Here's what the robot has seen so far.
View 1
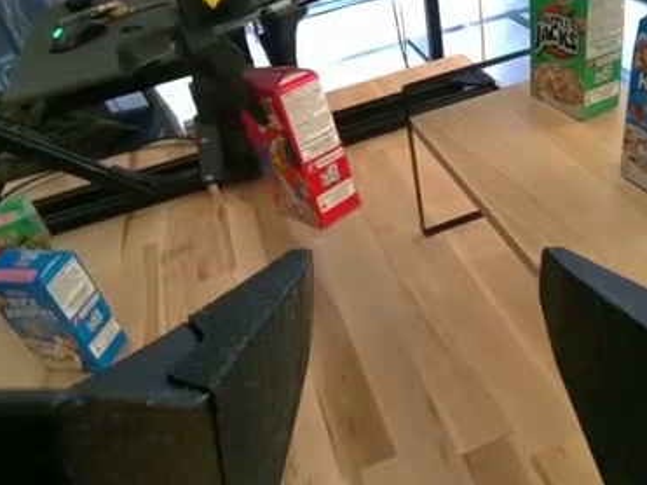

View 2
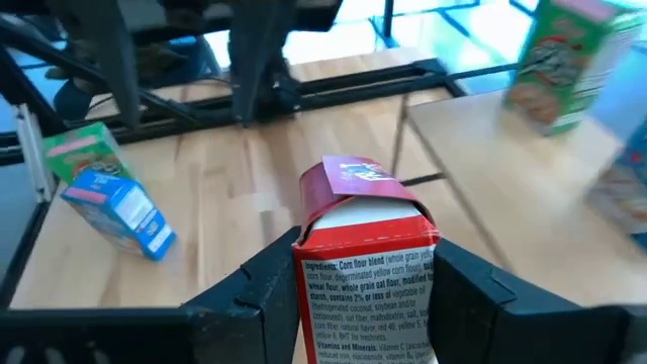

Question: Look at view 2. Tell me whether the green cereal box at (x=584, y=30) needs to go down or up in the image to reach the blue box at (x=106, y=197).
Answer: down

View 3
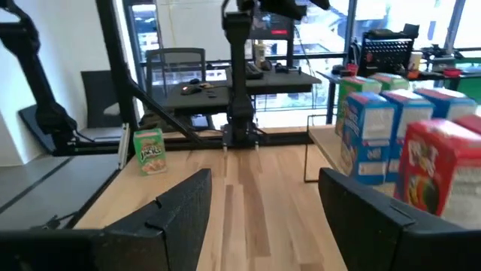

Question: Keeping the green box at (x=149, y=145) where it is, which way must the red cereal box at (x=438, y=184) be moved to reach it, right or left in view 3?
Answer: left

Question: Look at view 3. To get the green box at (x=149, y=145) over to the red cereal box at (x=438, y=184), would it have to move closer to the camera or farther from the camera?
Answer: closer

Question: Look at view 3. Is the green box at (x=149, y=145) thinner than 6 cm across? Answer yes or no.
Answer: no

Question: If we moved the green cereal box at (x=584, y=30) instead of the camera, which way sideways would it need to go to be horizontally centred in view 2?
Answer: left

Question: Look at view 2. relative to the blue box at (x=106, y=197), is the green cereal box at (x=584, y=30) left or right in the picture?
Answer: right

